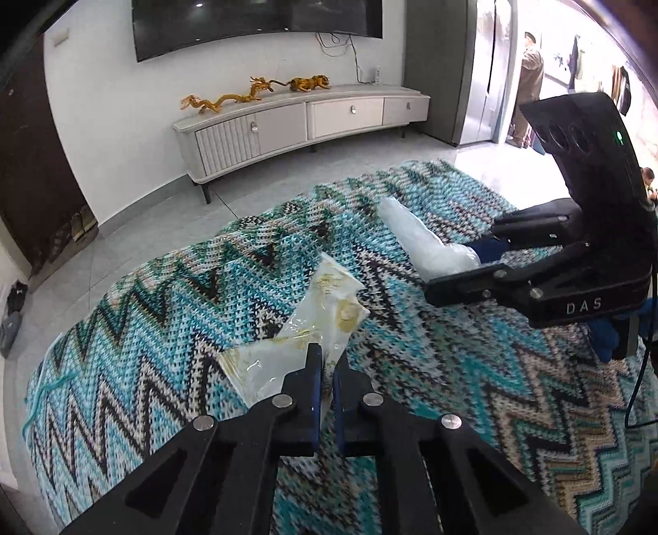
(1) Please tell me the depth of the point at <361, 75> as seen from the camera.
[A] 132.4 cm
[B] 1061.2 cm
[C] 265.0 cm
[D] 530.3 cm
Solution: A
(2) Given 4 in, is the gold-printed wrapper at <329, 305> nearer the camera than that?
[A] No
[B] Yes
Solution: A
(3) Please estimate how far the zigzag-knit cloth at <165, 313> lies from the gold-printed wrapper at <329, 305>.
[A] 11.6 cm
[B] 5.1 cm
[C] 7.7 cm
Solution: A
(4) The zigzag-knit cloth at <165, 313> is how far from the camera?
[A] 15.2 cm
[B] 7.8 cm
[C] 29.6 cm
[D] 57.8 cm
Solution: A
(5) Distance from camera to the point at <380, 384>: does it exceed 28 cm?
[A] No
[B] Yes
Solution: A
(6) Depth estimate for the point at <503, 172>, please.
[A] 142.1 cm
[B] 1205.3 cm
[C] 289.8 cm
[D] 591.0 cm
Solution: A
